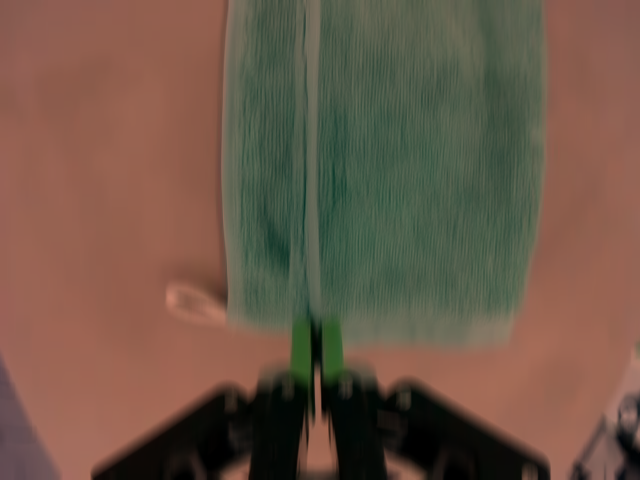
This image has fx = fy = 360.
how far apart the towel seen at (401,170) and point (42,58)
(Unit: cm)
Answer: 19.2
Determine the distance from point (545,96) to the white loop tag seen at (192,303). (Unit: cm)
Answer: 22.3
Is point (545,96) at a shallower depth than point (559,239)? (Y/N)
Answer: Y.
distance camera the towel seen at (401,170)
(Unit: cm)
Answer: 16.7
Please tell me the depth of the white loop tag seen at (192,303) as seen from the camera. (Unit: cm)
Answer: 18.1
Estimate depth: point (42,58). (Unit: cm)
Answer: 12.6
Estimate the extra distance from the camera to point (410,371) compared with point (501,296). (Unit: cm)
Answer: 3.4
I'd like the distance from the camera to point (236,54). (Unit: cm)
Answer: 14.5
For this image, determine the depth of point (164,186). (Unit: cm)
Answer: 16.0
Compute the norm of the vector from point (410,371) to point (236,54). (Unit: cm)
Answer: 20.7
